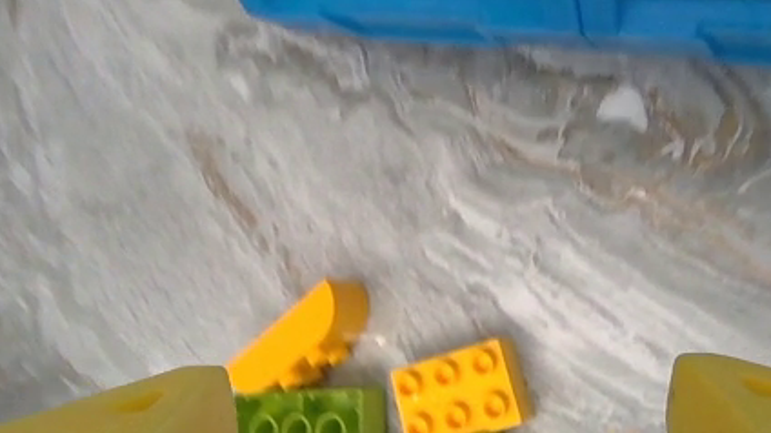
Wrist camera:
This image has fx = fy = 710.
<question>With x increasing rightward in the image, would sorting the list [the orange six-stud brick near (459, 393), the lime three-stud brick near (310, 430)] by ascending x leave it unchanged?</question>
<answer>No</answer>
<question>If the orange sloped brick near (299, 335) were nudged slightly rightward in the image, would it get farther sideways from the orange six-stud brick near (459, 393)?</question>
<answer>No</answer>
